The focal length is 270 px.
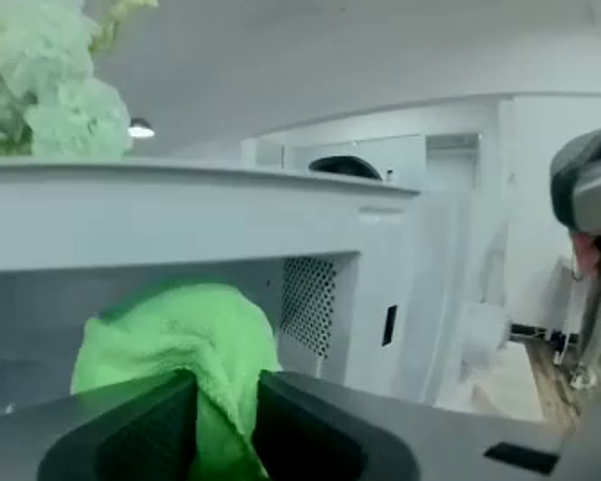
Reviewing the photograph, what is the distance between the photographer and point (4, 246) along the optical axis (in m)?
0.043

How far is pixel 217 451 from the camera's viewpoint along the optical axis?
0.277 feet

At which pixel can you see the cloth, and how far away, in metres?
(182, 331), 0.090 metres

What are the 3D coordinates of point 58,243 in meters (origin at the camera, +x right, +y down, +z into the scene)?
(-0.062, 0.001, 0.052)

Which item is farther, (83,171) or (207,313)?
(207,313)

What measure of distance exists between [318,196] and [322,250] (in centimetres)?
2.1

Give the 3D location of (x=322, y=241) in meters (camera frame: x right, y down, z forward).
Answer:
(0.008, 0.000, 0.108)

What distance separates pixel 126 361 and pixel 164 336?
0.018 m

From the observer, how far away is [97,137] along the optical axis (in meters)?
0.089

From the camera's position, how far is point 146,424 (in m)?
0.055

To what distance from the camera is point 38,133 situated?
71mm

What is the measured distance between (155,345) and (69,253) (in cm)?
4.8

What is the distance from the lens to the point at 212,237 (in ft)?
0.261

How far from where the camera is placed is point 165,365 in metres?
0.086

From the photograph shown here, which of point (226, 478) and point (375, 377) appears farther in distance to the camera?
point (375, 377)

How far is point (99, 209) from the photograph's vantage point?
58 mm

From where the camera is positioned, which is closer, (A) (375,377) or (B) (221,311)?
(B) (221,311)
